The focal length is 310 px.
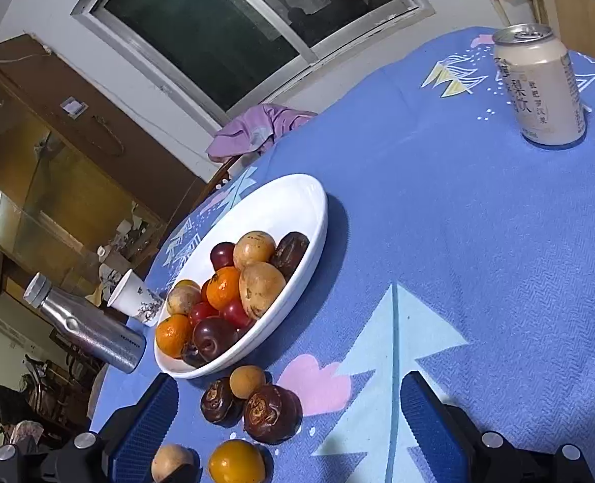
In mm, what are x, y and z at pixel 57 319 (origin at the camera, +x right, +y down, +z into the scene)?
(-359, 101, 356)

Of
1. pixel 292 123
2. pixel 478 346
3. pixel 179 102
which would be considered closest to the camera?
pixel 478 346

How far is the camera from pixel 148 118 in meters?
1.35

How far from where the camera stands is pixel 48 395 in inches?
88.50

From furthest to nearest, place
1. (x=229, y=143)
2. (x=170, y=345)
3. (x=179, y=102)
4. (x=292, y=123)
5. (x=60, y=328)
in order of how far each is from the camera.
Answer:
(x=179, y=102) → (x=229, y=143) → (x=292, y=123) → (x=60, y=328) → (x=170, y=345)

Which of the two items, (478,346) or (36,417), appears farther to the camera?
(36,417)

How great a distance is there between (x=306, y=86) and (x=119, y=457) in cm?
143.1

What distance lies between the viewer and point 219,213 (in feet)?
1.86

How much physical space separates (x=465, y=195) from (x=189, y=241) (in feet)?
1.70

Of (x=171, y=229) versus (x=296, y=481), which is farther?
(x=171, y=229)

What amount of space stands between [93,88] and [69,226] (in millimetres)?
749

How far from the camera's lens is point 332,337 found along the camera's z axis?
0.21 metres

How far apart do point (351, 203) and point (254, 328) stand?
16.1cm

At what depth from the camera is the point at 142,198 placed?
1200mm

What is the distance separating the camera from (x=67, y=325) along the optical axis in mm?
361

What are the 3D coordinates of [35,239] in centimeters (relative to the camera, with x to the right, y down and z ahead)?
(-156.1, -8.6, 139.7)

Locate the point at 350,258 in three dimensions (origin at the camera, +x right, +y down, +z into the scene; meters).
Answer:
(0.044, 0.013, 0.256)

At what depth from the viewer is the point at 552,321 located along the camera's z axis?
0.12 m

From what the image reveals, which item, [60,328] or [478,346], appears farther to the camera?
[60,328]

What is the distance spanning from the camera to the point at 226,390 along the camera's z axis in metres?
0.22

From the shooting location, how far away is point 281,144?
570 mm

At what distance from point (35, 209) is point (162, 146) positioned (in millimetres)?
797

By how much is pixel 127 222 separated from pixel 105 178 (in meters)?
0.58
